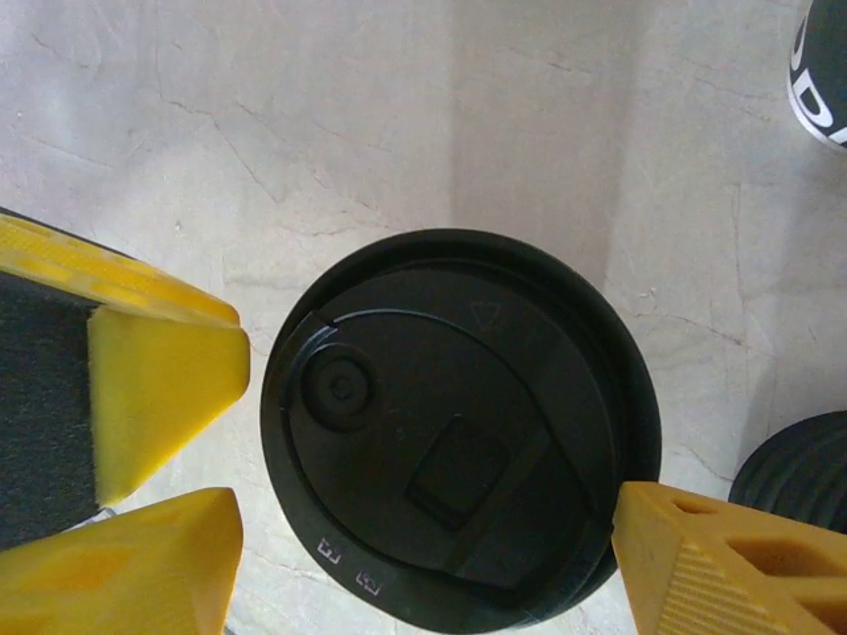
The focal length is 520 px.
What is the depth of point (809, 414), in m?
0.188
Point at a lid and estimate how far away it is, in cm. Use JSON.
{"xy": [450, 423], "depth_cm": 10.0}
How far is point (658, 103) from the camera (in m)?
0.195
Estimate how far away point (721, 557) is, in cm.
6.4
